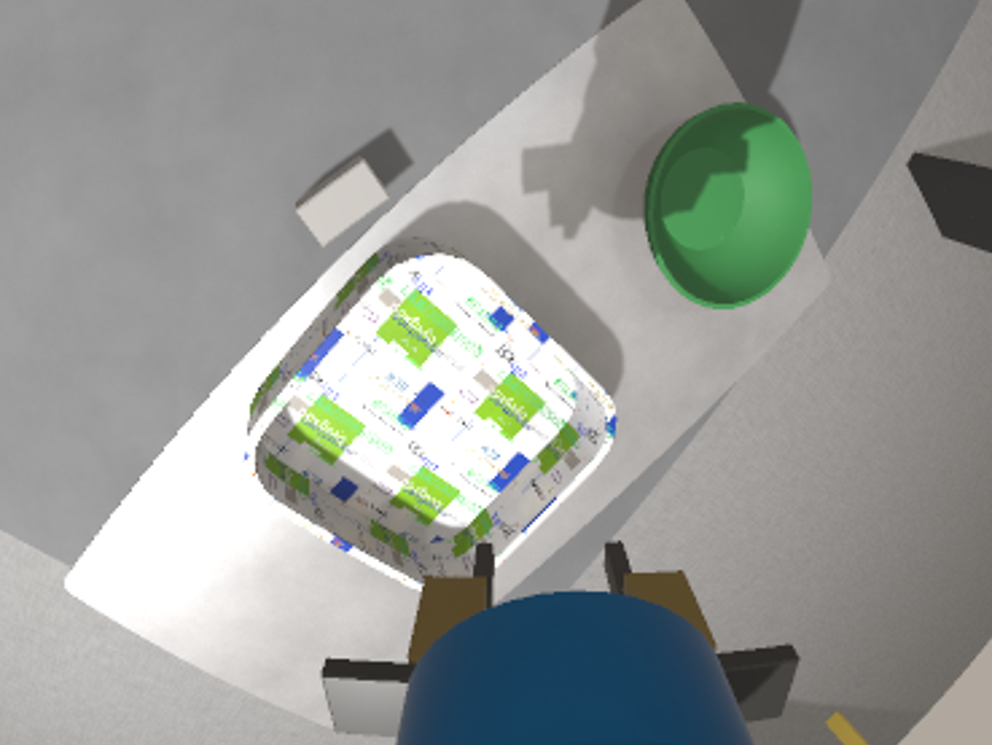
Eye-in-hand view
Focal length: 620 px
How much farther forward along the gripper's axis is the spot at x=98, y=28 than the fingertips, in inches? 3.2 inches
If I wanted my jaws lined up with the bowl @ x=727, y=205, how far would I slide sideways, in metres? 0.115 metres right
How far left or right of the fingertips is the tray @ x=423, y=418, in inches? 2.3 inches left
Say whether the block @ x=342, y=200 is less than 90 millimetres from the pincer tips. no
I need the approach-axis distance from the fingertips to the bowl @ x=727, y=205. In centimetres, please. 19.6 centimetres
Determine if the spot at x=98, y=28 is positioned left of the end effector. yes
